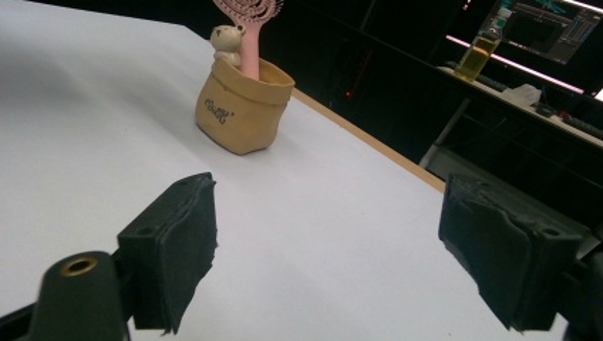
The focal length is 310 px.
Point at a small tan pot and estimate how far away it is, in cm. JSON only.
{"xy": [242, 103], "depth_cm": 27.0}
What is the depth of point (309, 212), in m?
0.27
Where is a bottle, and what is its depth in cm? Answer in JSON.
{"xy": [487, 40], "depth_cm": 107.0}
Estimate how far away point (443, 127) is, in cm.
156.6
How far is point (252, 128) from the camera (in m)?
0.29
